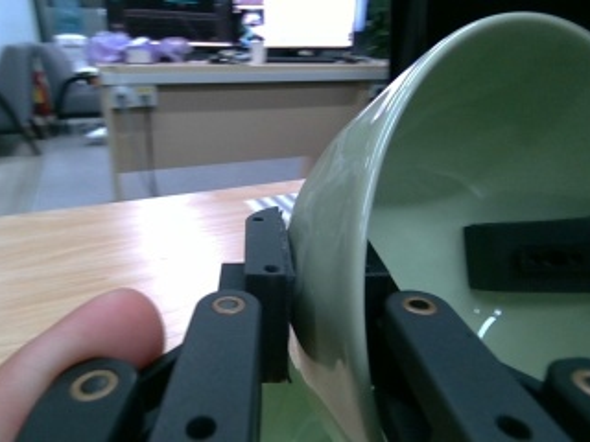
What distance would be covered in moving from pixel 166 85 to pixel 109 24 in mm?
467

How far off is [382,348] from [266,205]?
469 mm

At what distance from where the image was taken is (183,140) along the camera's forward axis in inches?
64.51

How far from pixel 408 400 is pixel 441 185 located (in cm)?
11.0

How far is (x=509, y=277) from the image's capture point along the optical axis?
130 mm

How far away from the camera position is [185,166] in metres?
1.690

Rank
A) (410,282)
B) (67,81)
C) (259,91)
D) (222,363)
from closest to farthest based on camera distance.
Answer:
1. (222,363)
2. (410,282)
3. (259,91)
4. (67,81)

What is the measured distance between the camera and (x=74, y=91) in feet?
10.343

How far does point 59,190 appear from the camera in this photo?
2.159 m

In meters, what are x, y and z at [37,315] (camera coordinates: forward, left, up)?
(0.308, 0.209, -0.077)

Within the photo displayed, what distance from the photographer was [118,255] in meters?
0.399

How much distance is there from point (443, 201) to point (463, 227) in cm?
1.3

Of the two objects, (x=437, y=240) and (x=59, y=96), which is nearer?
(x=437, y=240)

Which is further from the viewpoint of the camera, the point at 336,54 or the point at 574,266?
the point at 336,54

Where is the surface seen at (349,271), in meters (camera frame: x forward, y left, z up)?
(0.072, -0.010, -0.009)

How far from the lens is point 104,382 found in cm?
5.6

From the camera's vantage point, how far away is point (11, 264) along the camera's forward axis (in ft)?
1.221

